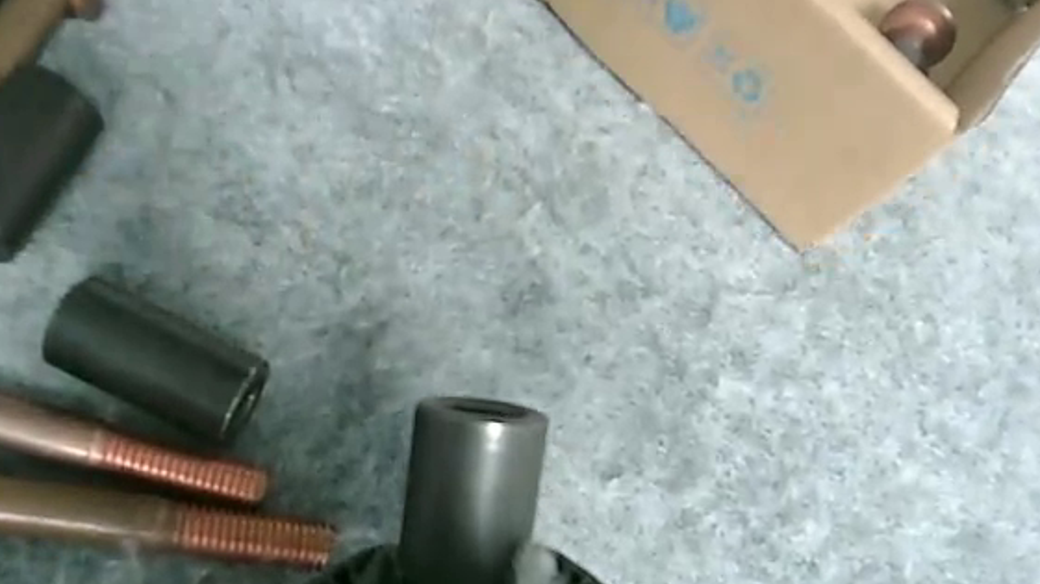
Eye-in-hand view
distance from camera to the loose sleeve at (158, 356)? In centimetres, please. 14.0
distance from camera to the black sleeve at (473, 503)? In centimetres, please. 11.2
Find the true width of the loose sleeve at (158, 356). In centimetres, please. 1.7
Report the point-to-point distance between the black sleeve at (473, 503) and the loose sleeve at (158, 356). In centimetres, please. 6.4
